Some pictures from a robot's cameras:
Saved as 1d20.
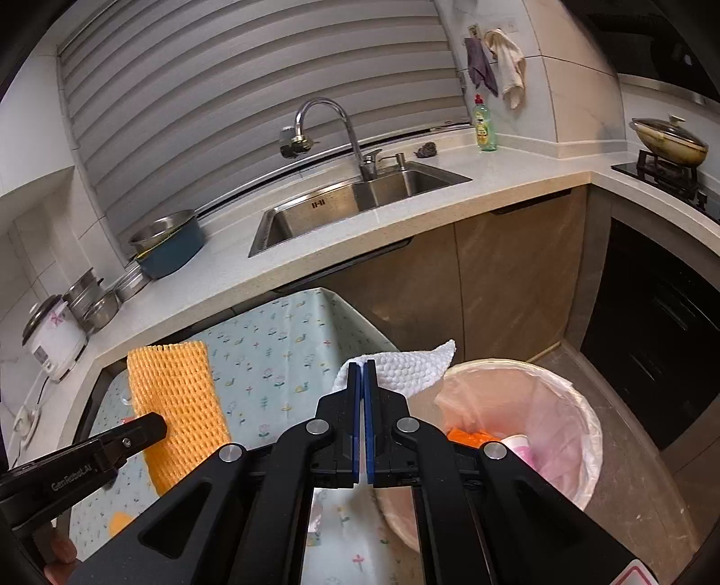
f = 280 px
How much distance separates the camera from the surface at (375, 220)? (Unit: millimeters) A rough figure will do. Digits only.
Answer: 546
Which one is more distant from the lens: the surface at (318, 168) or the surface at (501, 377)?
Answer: surface at (318, 168)
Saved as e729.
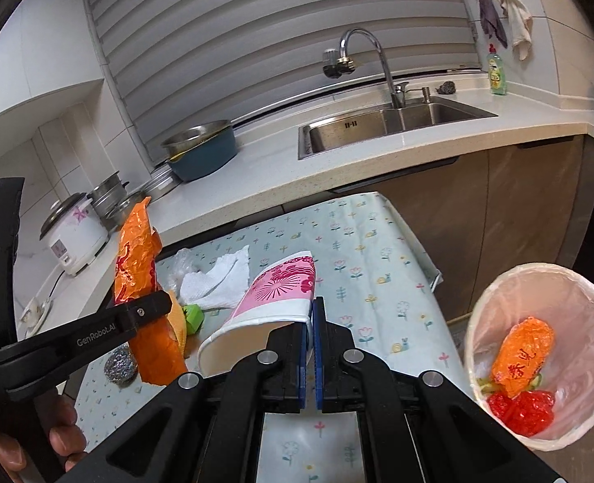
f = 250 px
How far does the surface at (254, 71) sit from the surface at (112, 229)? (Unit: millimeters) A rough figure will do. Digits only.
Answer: 880
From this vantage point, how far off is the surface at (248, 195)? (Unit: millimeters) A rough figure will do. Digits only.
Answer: 515
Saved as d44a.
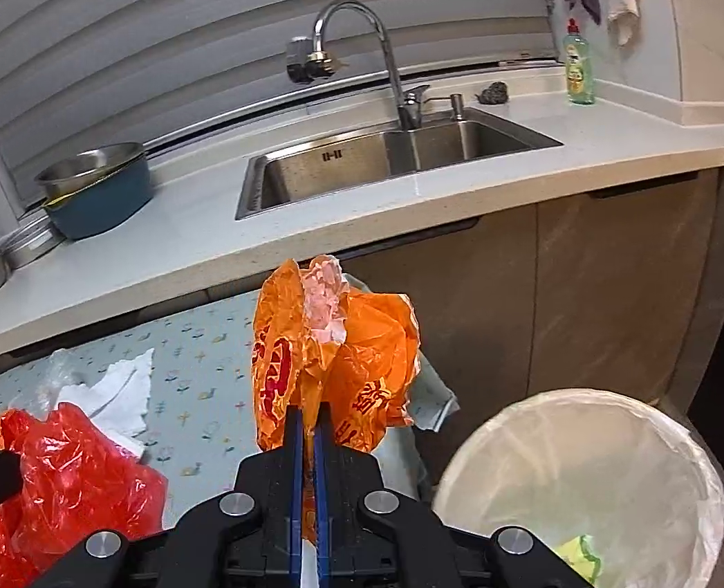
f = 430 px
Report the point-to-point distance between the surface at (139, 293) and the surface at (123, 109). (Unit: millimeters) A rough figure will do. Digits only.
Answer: 696
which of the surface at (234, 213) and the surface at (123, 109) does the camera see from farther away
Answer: surface at (123, 109)
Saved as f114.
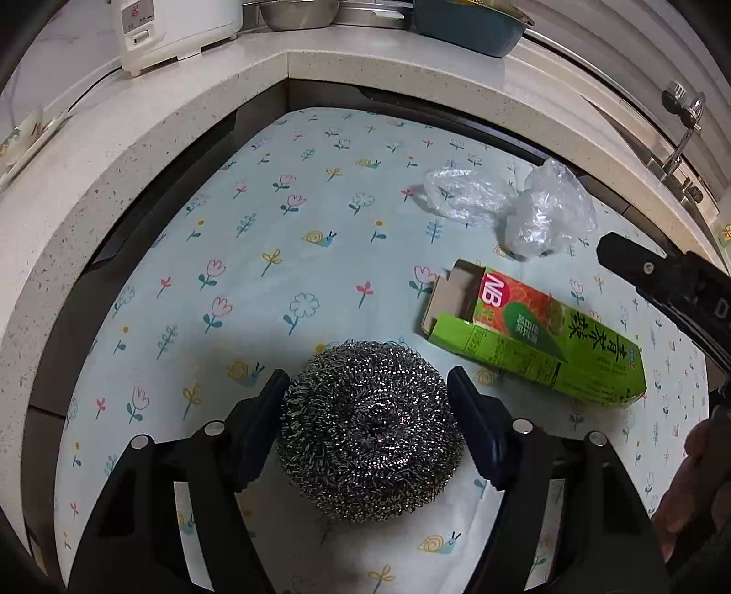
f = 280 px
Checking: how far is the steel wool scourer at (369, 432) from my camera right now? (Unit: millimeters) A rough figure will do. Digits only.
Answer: 97
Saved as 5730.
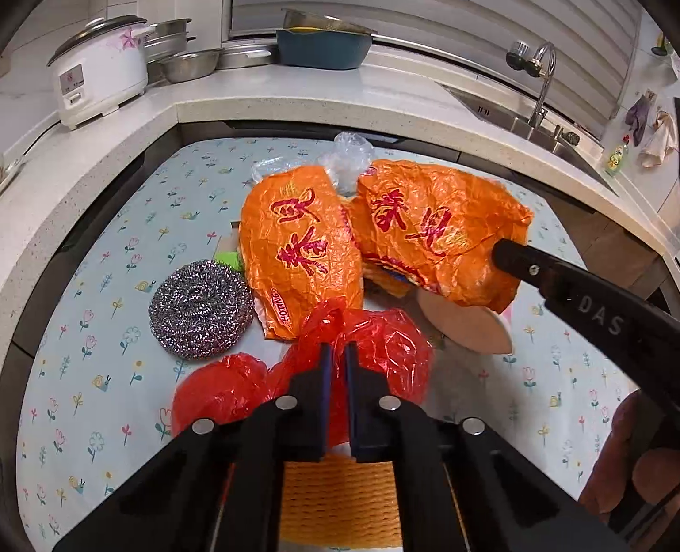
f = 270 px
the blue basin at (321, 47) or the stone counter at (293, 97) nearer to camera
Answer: stone counter
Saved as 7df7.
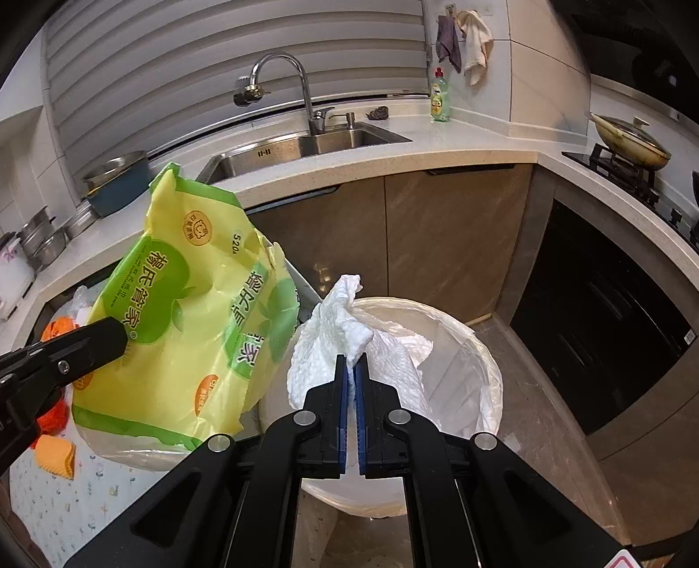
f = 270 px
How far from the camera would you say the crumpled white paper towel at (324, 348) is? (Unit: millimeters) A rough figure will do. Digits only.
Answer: 136
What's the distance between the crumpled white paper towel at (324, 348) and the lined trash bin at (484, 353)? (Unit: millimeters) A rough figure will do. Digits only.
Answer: 209
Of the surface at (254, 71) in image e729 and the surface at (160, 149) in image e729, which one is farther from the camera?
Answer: surface at (160, 149) in image e729
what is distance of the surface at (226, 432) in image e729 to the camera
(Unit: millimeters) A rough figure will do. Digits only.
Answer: 48
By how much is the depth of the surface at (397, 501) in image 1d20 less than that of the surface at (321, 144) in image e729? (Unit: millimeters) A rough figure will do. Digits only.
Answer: 671
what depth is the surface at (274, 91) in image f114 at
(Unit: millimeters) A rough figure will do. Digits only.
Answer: 262
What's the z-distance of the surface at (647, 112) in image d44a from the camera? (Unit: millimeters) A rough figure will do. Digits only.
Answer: 793
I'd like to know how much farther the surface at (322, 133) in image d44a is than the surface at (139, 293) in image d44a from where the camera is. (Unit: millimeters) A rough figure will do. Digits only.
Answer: 482
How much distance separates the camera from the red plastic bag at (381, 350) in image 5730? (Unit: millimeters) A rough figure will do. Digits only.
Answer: 127
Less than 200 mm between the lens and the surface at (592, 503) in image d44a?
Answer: no
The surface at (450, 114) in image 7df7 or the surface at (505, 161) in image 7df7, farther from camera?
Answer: surface at (450, 114) in image 7df7
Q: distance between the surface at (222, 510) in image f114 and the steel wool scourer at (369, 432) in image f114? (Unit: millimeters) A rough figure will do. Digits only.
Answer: 63
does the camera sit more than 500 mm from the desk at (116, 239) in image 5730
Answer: no
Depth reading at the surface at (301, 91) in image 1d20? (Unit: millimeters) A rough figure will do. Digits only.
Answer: 791
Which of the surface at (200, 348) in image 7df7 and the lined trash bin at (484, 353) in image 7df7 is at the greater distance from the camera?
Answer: lined trash bin at (484, 353) in image 7df7
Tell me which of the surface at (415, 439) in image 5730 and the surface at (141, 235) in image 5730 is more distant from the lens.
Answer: surface at (141, 235) in image 5730
